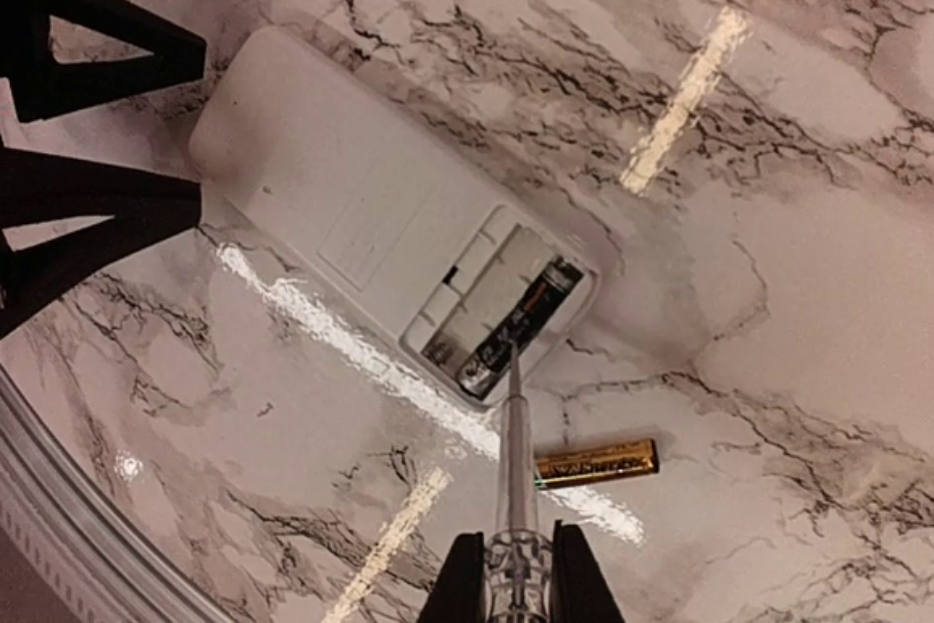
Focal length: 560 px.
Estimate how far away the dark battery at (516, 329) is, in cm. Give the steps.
Real size ~ 4.5 cm
Edge pixels: (465, 391), (570, 265)
Size in pixels = sqrt((570 - 465)**2 + (391 - 265)**2) = 164 px
Depth = focal length * real size / size in pixels = 560 * 4.5 / 164 = 15.4 cm
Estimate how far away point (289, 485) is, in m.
0.182
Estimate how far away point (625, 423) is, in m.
0.157
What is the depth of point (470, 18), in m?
0.156
